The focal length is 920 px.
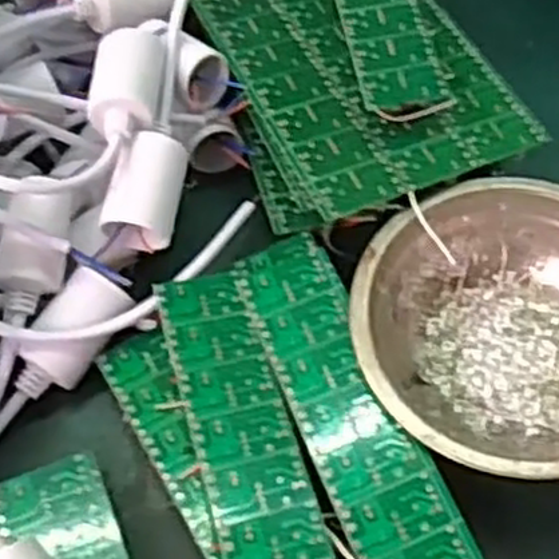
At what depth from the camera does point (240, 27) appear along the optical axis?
0.430m

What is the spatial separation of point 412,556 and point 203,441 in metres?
0.084

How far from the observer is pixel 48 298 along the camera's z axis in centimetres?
38.1

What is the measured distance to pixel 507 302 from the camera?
401mm

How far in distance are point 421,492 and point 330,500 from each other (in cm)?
3.2

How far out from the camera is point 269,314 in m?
0.372

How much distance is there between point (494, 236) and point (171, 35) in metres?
0.168

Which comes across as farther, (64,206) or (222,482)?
(64,206)

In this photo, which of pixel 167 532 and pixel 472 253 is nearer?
pixel 167 532

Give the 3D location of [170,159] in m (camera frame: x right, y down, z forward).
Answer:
(-0.045, -0.050, 0.386)

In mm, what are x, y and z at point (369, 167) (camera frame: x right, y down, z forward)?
(38, -47, 384)

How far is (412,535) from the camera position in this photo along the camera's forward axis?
0.324m

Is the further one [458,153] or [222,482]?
[458,153]

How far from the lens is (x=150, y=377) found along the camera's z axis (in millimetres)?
374

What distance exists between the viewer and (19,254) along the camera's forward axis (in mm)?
369

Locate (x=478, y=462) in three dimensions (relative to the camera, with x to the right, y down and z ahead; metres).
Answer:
(0.071, 0.065, 0.330)

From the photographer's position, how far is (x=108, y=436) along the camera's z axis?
0.386 m

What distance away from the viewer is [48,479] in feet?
1.169

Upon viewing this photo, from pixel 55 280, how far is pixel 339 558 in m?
0.157

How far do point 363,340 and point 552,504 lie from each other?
0.321ft

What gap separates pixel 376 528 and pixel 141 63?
21.1 cm
